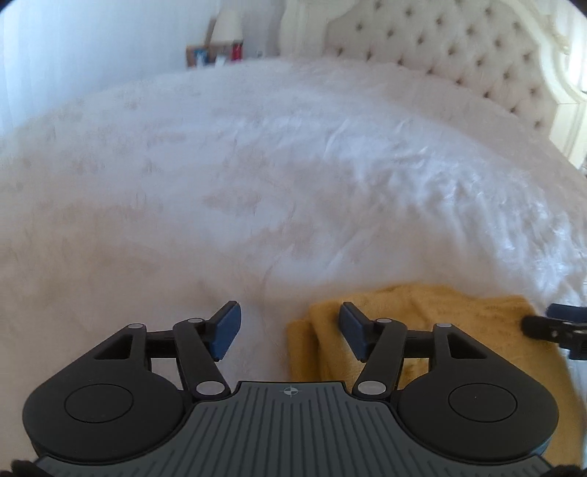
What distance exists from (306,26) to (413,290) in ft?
4.668

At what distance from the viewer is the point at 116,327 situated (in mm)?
108

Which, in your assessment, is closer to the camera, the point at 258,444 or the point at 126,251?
the point at 258,444

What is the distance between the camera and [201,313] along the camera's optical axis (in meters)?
0.126

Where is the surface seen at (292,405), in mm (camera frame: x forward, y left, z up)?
(56, 0, -37)

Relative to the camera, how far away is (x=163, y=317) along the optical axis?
11.9 centimetres

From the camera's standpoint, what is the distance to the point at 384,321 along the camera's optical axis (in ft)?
0.333

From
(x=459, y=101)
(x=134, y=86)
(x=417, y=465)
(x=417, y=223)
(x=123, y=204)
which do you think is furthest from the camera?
(x=459, y=101)

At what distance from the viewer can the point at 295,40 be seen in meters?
1.094

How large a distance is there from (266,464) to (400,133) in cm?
52.8

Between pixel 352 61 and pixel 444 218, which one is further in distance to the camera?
pixel 352 61

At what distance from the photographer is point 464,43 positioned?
2.606 ft

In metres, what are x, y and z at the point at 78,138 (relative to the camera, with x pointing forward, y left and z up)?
(0.270, 0.300, 0.151)

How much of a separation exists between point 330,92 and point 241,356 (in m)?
0.716

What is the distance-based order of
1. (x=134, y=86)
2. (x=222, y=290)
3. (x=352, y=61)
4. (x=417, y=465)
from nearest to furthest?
(x=417, y=465), (x=222, y=290), (x=134, y=86), (x=352, y=61)

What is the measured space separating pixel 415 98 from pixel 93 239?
0.990 metres

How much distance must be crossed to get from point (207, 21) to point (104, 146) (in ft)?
4.597

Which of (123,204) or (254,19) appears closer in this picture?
(123,204)

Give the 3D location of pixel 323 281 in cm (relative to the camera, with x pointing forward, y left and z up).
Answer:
(15.7, -1.7, -2.0)

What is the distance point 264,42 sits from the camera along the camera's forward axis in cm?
115.0

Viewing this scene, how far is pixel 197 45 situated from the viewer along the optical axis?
1136mm

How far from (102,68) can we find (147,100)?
0.946 m

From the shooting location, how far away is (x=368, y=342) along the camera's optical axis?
98 mm
